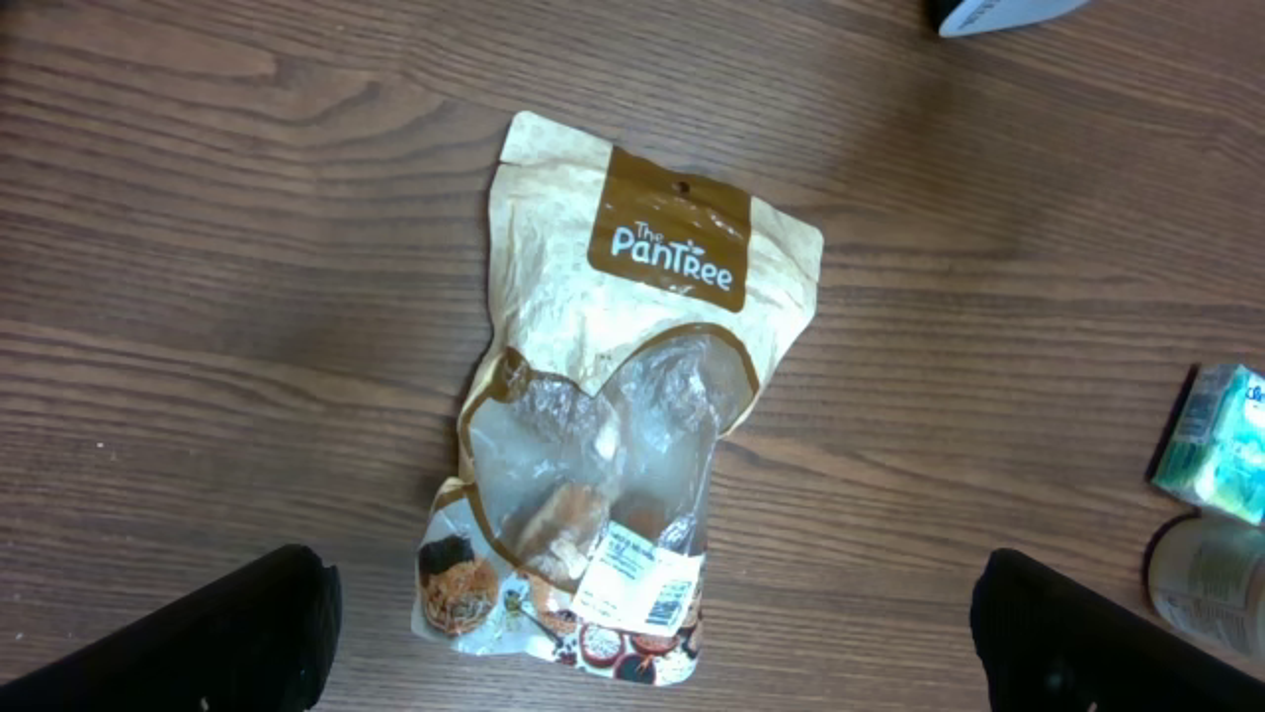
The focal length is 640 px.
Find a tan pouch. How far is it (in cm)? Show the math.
Location: (653, 275)
Edge pixels: (518, 651), (677, 174)
Span in pixels = √((677 - 518)² + (651 - 174)²) = 503 px
Real span ≈ 21.2 cm
Distance = focal length · real span / span in pixels = 640 · 21.2 / 503 = 27.0 cm
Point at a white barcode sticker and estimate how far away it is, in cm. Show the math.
Location: (639, 582)
Edge pixels: (590, 567), (687, 605)
Span in pixels = √((687 - 590)² + (605 - 567)²) = 104 px
Real span ≈ 4.5 cm
Distance = focal length · real span / span in pixels = 640 · 4.5 / 104 = 27.7 cm
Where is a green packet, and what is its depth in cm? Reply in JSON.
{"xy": [1210, 473], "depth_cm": 34.1}
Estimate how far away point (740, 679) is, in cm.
31.7
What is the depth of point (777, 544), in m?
0.32
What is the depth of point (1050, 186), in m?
0.34
